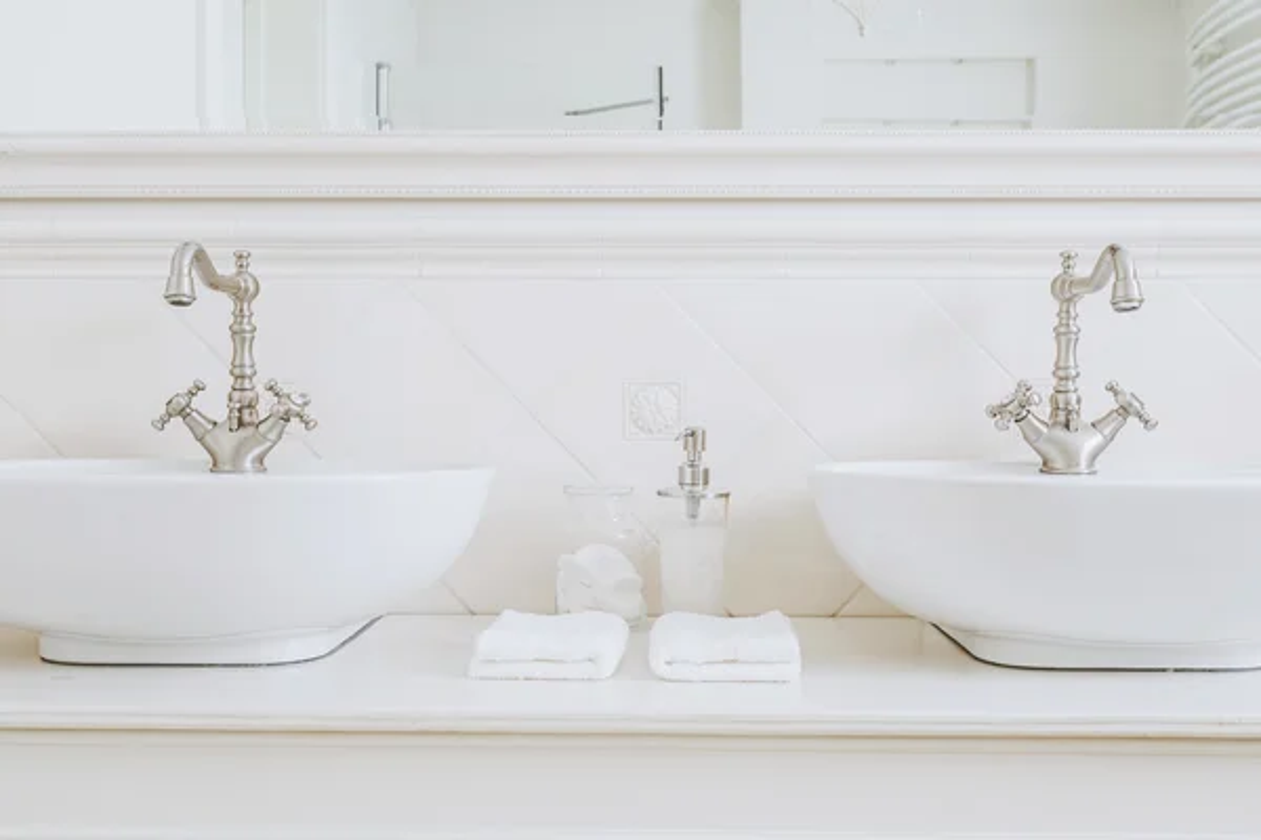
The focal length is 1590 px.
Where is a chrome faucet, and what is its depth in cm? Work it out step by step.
Position in the image: (1066, 395)
Edge pixels: (1053, 473), (1108, 246)
Apparent span = √((1108 - 1053)² + (473 - 246)²) = 234 px
True span ≈ 23.6 cm
Distance = focal length · true span / apparent span = 1590 · 23.6 / 234 = 160.4 cm
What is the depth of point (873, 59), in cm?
180.2
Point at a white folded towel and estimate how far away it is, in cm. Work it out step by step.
Position in the image: (549, 647)
Edge pixels: (473, 654), (625, 641)
Apparent span = √((625 - 473)² + (654 - 641)²) = 153 px
True span ≈ 13.4 cm
Distance = focal length · true span / apparent span = 1590 · 13.4 / 153 = 139.3 cm
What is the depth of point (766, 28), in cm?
179.0
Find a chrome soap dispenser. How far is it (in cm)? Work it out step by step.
Position in the image: (694, 534)
Edge pixels: (694, 427), (694, 612)
Apparent span = 612 - 427 = 185 px
True span ≈ 19.1 cm
Distance = focal length · true span / apparent span = 1590 · 19.1 / 185 = 164.2 cm
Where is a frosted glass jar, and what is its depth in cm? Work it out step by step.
Position in the image: (593, 551)
Edge pixels: (597, 486), (606, 610)
Apparent span = √((606 - 597)² + (610 - 486)²) = 124 px
True span ≈ 13.1 cm
Distance = focal length · true span / apparent span = 1590 · 13.1 / 124 = 168.0 cm
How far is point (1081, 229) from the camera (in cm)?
173.8
